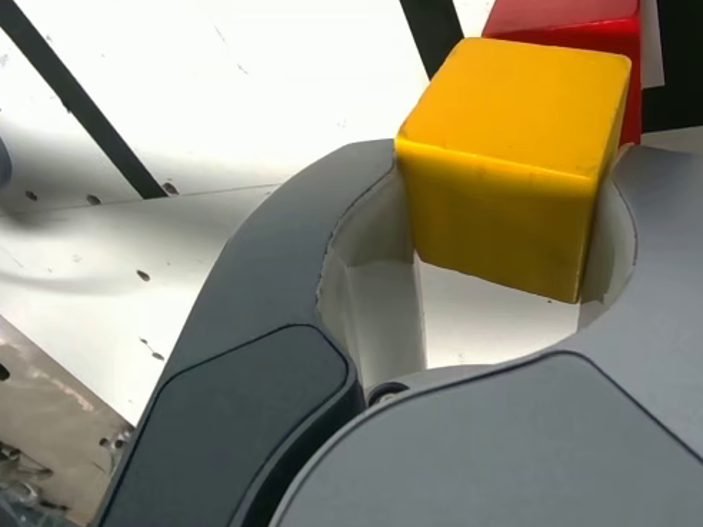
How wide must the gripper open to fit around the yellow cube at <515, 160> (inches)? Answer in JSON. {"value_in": 1.5}
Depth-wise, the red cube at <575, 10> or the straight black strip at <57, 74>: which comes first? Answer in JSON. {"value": "red cube"}
